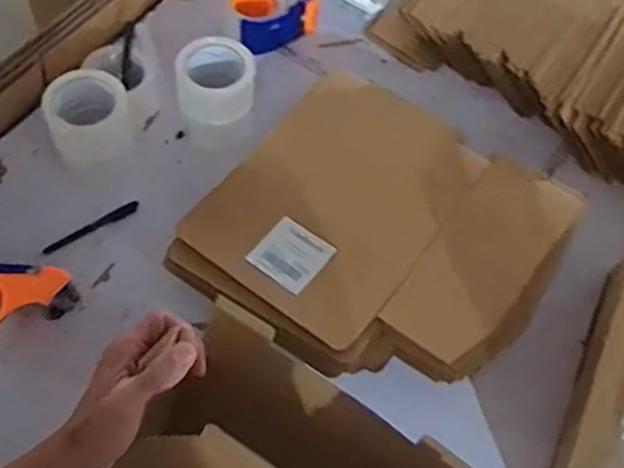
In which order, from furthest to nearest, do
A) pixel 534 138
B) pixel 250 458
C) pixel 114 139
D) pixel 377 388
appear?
pixel 534 138
pixel 114 139
pixel 377 388
pixel 250 458

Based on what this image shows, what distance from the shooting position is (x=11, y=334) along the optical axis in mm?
832

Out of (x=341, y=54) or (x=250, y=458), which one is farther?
(x=341, y=54)

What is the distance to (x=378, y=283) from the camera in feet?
2.648

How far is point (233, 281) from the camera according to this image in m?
0.810

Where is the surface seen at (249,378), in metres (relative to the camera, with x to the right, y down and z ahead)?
(-0.056, 0.128, 0.590)

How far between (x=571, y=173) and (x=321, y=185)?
442 millimetres

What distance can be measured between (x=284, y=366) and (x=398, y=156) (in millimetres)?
400

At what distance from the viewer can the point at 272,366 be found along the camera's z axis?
0.588 metres

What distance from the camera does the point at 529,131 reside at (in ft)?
3.562

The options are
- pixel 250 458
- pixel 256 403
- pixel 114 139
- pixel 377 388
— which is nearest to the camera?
pixel 250 458

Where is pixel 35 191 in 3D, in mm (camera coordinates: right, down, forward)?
(-395, -60, 937)

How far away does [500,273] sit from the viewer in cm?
81.5

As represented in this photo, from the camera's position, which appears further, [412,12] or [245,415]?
[412,12]

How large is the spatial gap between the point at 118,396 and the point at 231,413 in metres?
0.140

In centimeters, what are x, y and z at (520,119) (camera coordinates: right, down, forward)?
(33.3, -18.3, 109.4)

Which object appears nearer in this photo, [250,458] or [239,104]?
[250,458]

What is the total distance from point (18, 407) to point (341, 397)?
1.511 ft

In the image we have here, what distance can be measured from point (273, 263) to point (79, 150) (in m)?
0.311

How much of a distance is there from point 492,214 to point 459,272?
0.102m

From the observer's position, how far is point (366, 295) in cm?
79.7

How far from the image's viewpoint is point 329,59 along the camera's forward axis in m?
1.148

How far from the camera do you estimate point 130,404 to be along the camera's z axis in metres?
0.475
